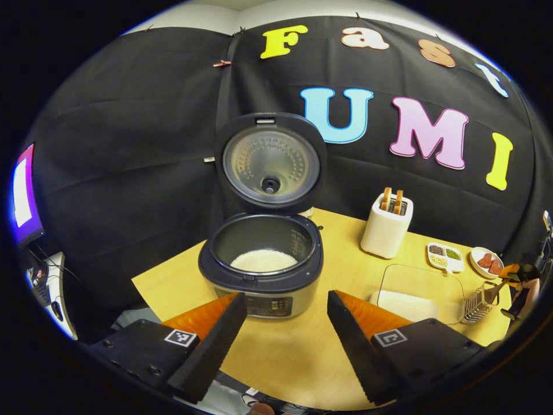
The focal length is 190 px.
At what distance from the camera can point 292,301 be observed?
0.255 metres

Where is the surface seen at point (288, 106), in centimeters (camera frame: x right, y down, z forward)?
(5.1, -55.0, 75.9)

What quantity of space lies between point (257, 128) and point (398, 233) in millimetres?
466

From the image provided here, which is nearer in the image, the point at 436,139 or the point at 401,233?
the point at 401,233

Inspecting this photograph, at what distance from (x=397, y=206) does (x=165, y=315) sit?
2.262ft

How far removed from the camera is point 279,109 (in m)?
0.786

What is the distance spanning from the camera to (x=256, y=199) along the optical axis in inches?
17.10

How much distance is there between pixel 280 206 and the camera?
42.6 centimetres

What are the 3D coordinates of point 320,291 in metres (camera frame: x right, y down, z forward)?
(0.104, 0.230, 0.394)

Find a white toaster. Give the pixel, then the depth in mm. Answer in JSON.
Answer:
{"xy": [387, 228], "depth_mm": 442}

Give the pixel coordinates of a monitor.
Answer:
(23, 195)

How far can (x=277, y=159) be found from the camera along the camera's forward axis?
1.200ft

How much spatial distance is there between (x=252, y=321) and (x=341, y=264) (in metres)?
0.304

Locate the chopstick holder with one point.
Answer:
[476,304]

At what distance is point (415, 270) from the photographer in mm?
404

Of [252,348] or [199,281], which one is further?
[199,281]

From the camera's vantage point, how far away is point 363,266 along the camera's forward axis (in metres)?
0.466

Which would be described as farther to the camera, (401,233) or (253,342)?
(401,233)

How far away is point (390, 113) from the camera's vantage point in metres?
0.551

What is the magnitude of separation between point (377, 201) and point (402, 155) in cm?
29.8

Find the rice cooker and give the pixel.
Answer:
(265,271)
